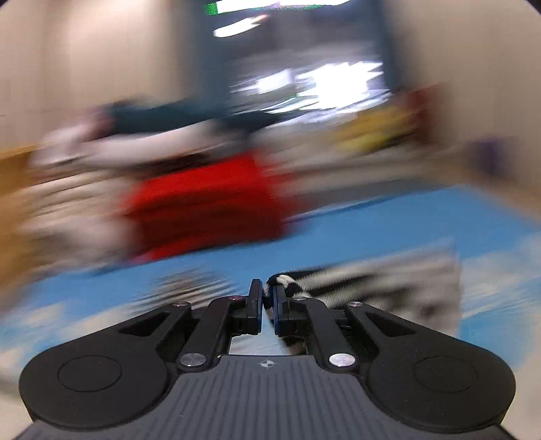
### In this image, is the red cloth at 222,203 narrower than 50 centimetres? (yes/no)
yes

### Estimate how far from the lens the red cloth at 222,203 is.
71.8 centimetres

